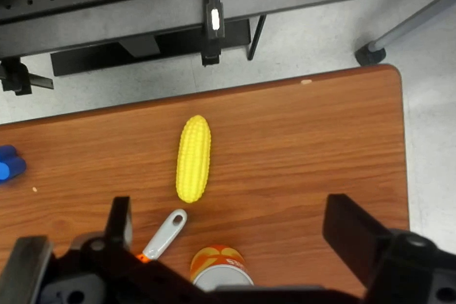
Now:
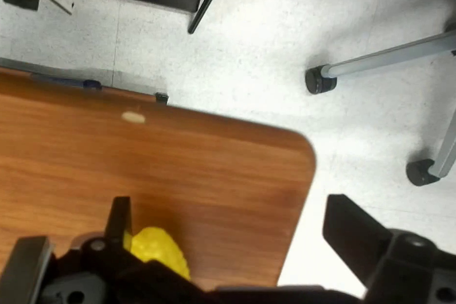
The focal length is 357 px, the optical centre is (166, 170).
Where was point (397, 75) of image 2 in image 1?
[437, 27]
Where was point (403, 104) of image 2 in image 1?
[453, 48]
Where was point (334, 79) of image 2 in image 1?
[382, 50]
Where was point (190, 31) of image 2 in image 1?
[249, 58]
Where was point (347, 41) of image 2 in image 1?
[381, 18]
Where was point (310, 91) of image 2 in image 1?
[365, 67]
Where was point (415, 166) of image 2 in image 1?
out of view
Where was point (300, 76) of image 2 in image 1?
[351, 59]
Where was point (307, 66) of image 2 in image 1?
[354, 48]
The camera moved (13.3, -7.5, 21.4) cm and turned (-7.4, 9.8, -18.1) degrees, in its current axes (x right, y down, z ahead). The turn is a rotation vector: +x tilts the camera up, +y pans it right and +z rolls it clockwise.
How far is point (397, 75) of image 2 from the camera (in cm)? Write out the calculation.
In image 1: (437, 27)
Lens distortion: small
Without the rotation = (437, 27) rotated by (7.4, -9.8, 18.1) degrees = (395, 69)
Shift in y = 69 - 75 = -6 px, too small to triangulate
Depth by eye ≈ 91.5 cm
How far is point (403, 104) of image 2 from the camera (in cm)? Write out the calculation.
In image 1: (453, 48)
Lens distortion: small
Without the rotation = (453, 48) rotated by (7.4, -9.8, 18.1) degrees = (399, 93)
Shift in y = 93 - 104 = -11 px
Pixels from centre = 93 - 170 = -77 px
Depth = (focal length × move down - pixels from centre × move ahead) / shift = (357 × (-7.5) - (-77) × 21.4) / (-11) = (-2677.5 - (-1647.8)) / (-11) = -1029.7 / (-11) = 93.6 cm
